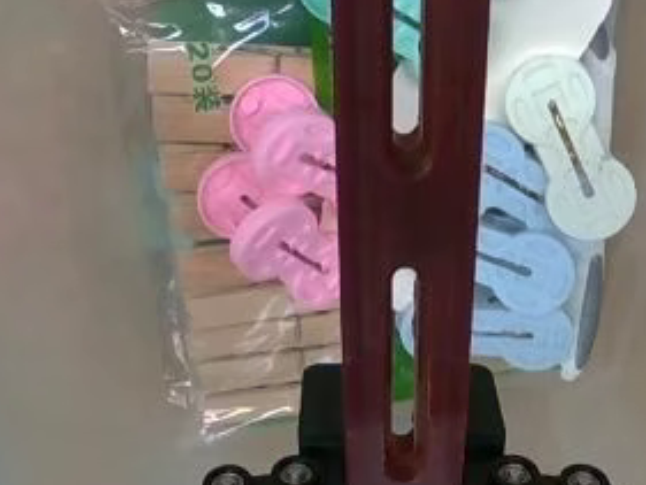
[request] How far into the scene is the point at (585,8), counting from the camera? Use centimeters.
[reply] around 24.2 centimeters
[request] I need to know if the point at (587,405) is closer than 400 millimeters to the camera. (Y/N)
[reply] Y
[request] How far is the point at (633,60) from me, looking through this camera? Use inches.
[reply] around 10.7 inches
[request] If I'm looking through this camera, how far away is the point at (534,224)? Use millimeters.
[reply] around 258 millimeters
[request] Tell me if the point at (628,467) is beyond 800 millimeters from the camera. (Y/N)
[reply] N
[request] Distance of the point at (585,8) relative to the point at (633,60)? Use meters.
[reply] around 0.038 meters
